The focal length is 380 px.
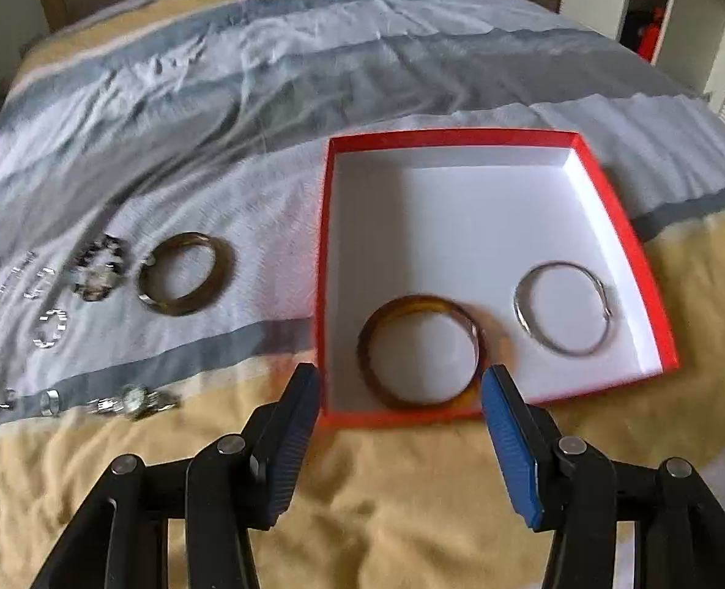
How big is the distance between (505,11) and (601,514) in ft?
2.787

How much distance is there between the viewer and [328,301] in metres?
0.240

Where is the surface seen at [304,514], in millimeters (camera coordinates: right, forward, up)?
(-33, 171, -114)

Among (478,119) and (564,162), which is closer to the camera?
(564,162)

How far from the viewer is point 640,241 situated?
23.4 centimetres

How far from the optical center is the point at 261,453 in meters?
0.073

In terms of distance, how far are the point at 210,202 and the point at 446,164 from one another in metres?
0.206

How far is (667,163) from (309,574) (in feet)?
1.485

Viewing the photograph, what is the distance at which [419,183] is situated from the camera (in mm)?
288

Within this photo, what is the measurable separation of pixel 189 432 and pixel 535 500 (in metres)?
0.193

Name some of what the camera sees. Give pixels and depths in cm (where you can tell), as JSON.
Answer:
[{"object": "brown bangle", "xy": [185, 275]}, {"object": "bed", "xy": [393, 501], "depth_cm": 17.3}]

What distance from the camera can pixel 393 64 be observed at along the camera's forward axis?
42.0 centimetres

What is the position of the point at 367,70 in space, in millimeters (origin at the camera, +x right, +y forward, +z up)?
(0, 415, 280)

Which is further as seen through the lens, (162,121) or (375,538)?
(162,121)

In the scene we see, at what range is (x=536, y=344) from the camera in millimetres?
214

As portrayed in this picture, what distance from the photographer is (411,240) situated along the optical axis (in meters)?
0.262

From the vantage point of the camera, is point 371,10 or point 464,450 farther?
point 371,10

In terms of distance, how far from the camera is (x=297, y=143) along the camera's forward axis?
0.338 metres
